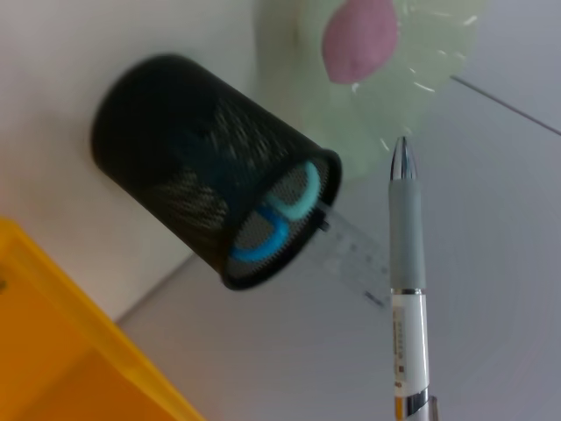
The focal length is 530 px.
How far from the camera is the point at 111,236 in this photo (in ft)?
1.078

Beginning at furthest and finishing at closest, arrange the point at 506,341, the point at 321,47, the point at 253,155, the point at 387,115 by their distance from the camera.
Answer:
the point at 387,115
the point at 506,341
the point at 321,47
the point at 253,155

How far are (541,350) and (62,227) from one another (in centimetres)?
30.7

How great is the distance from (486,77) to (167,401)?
1.282 ft

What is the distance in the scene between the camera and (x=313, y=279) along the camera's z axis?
397mm

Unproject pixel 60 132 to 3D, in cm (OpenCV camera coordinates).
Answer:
(-10.7, -3.8, 25.5)

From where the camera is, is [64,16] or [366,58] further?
[366,58]

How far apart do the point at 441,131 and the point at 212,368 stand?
0.876 ft

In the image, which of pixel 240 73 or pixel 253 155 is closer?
pixel 253 155

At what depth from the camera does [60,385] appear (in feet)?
1.198

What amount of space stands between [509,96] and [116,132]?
1.138ft

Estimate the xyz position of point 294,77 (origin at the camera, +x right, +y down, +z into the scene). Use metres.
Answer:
(0.006, -0.095, 0.375)

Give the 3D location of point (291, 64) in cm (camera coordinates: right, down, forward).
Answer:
(0.3, -10.1, 36.3)

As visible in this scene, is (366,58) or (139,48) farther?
(366,58)

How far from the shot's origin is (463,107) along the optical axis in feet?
1.513

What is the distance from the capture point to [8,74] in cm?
21.9

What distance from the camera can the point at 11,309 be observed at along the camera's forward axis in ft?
0.978

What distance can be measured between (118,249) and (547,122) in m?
0.353

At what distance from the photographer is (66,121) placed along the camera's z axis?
0.833 feet

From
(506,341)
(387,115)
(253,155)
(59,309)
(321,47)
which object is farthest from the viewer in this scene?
(387,115)

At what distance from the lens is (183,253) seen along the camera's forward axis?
1.323 ft

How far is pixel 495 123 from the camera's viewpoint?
44.9cm

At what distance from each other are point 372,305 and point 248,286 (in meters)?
0.147
